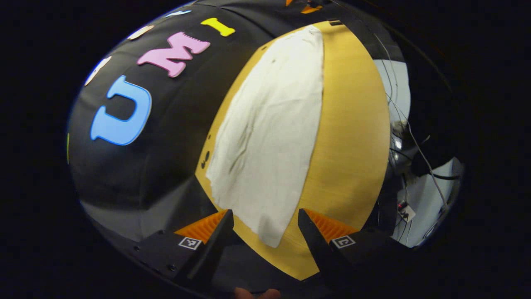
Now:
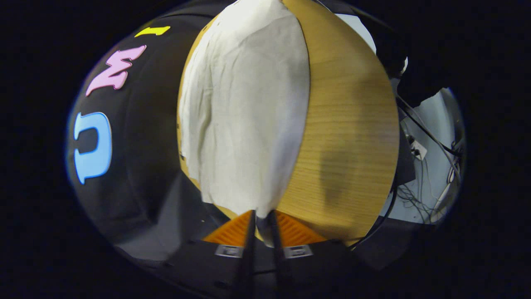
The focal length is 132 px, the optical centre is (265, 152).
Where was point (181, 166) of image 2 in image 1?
[196, 172]
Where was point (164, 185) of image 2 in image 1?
[171, 182]
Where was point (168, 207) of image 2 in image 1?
[166, 201]
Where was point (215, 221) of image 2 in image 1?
hidden
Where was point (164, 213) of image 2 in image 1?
[160, 205]
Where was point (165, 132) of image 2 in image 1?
[195, 137]
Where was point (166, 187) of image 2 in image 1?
[173, 184]
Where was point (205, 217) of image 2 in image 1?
hidden
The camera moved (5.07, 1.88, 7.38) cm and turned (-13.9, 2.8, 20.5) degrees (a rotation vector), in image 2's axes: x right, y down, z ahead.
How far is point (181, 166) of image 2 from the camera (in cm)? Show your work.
Same point in image 1: (196, 172)
Lens distortion: too large to triangulate
Depth by eye ≈ 55.4 cm
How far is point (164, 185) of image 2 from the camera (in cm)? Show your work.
Same point in image 1: (171, 182)
Lens distortion: too large to triangulate
Depth by eye ≈ 45.0 cm
